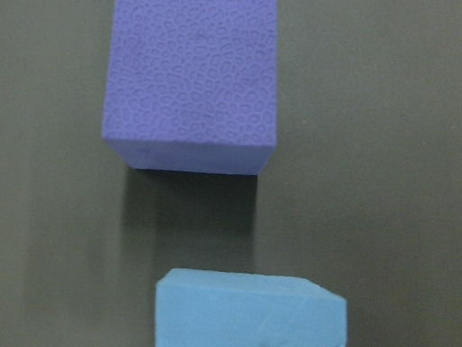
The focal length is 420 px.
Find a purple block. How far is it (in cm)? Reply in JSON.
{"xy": [192, 98], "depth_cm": 14.5}
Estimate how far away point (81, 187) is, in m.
0.20
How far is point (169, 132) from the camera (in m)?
0.14
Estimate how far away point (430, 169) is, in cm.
19.1
